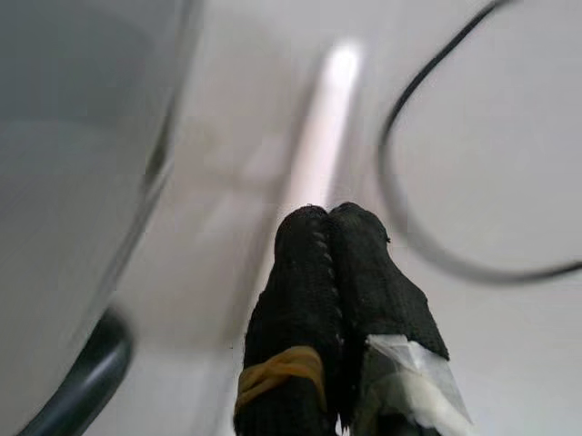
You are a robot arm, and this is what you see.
Question: Depth reading at the spot at pixel (340, 311) in meters?
Answer: 0.06 m.

Question: depth from camera for the spot at pixel (383, 254)
Use meters.
Answer: 0.07 m.

Question: Quick sanity check: the spot at pixel (349, 242) more than 0.06 m out from the camera? (Y/N)
Answer: Y.

